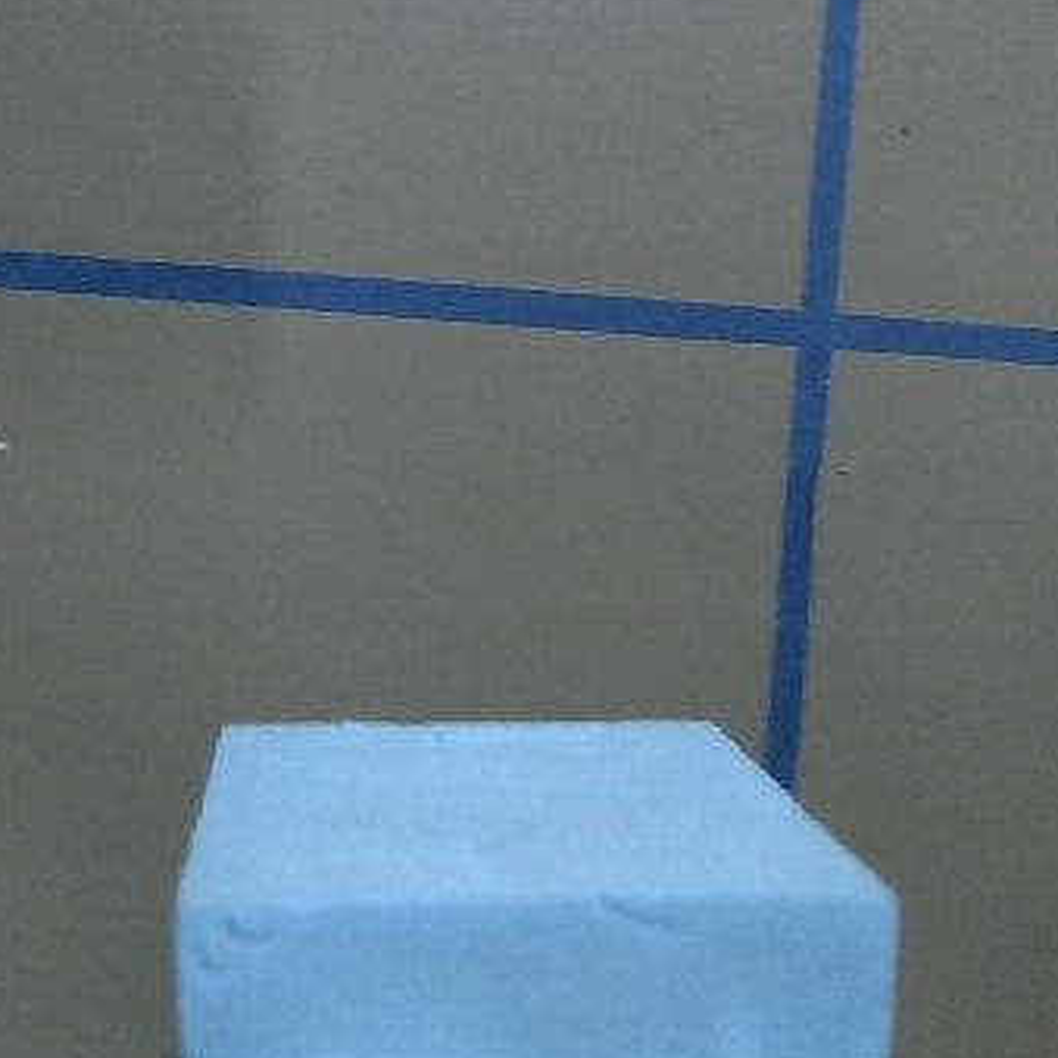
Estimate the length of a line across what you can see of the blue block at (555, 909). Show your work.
Physical size: about 6.1 cm
Opposite edges: (179, 909), (894, 909)
Size in pixels = 894 - 179 = 715 px
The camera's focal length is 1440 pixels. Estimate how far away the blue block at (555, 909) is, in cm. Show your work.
Distance = focal length * physical size / size in pixels = 1440 * 6.1 / 715 = 12.3 cm
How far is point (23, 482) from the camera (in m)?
0.365
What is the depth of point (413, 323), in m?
0.379
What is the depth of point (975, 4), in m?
0.400
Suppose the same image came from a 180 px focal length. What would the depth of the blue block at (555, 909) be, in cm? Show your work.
Distance = focal length * physical size / size in pixels = 180 * 6.1 / 715 = 1.5 cm
